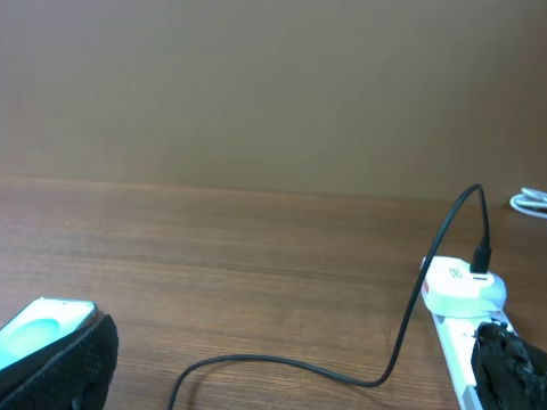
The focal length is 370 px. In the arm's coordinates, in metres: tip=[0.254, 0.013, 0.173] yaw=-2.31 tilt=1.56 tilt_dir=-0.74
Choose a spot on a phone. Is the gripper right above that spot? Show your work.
Phone: at (50, 318)
Where the gripper would land: below the picture
Offset right in the picture ≈ -0.225 m
Offset up in the picture ≈ 0.192 m
Picture right, in the arm's axes = (cos(yaw), sin(yaw)) = (cos(-2.31), sin(-2.31)) = (-0.674, -0.739)
Picture up, in the arm's axes = (-sin(yaw), cos(yaw)) = (0.739, -0.674)
Move = offset right × picture right + offset up × picture up = -0.225 × (-0.674, -0.739) + 0.192 × (0.739, -0.674) = (0.294, 0.037) m
Target = tip + move = (0.254, 0.013) + (0.294, 0.037) = (0.548, 0.050) m
Distance to move = √(0.294² + 0.037²) = 0.296 m
Lined up (within 0.02 m)? 0.296 ≥ 0.02, so no
